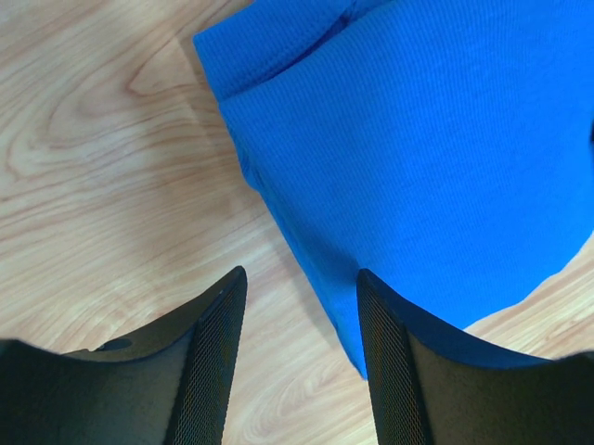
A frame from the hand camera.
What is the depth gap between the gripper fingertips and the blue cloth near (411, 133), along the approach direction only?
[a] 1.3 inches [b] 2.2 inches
a
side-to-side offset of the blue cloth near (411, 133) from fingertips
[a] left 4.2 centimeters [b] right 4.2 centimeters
b
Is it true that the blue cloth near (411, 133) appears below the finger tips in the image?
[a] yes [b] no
b
